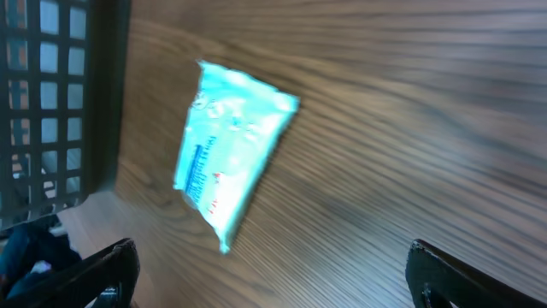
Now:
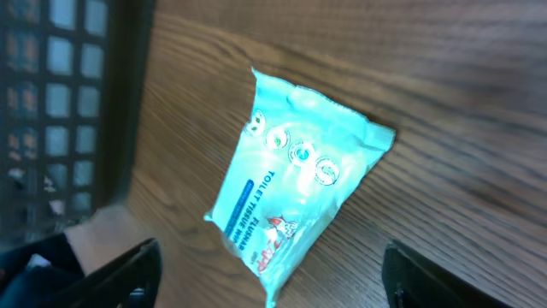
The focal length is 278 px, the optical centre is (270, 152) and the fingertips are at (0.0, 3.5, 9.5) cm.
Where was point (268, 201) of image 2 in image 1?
[213, 160]
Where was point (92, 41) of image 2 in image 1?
[76, 44]
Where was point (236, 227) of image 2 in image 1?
[191, 184]
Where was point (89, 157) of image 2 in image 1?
[77, 144]
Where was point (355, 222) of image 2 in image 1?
[281, 173]
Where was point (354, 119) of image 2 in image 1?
[268, 90]
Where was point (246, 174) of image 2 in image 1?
[195, 141]
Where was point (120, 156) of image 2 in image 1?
[106, 144]
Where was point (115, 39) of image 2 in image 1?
[95, 42]
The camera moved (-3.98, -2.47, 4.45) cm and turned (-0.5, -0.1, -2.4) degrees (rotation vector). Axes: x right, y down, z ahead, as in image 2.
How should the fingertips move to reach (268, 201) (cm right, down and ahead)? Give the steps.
Same point in image 1: (213, 160)
Lens distortion: small
Without the rotation = (213, 160) rotated by (0.5, 0.1, 2.4) degrees = (213, 155)
Parallax in x = 213 - 268 = -55 px
Pixels from centre = 213 - 270 = -57 px
Depth = (focal length · move right - pixels from centre · move ahead) / parallax = (278 · (-3.98) - (-57) · 4.45) / (-55) = (-1106.44 - (-253.65)) / (-55) = -852.79 / (-55) = 15.5 cm
Right of the camera = (x - centre x) · depth / focal length = (268 - 270) · 15.5 / 278 = -0.1 cm
Down from the camera = (y - centre y) · depth / focal length = (201 - 152) · 15.5 / 278 = 2.7 cm
From the fingertips = (right, down, depth) - fingertips = (-0.1, 2.7, 15.5) - (0.0, 3.5, 9.5) = (-0.1, -0.8, 6.0) cm
Between the fingers? no
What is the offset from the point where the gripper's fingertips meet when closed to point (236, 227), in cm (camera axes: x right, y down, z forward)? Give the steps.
Same point in image 1: (191, 184)
Lens distortion: small
Without the rotation = (191, 184) rotated by (0.5, 0.1, 2.4) degrees = (190, 178)
Parallax in y = 178 - 227 = -49 px
Pixels from centre = 178 - 152 = 26 px
Depth = (focal length · move down - pixels from centre · move ahead) / parallax = (278 · (-2.47) - 26 · 4.45) / (-49) = (-686.66 - 115.7) / (-49) = -802.36 / (-49) = 16.4 cm
Right of the camera = (x - centre x) · depth / focal length = (236 - 270) · 16.4 / 278 = -2.0 cm
Down from the camera = (y - centre y) · depth / focal length = (227 - 152) · 16.4 / 278 = 4.4 cm
From the fingertips = (right, down, depth) - fingertips = (-2.0, 4.4, 16.4) - (0.0, 3.5, 9.5) = (-2.0, 0.9, 6.9) cm
Between the fingers? no
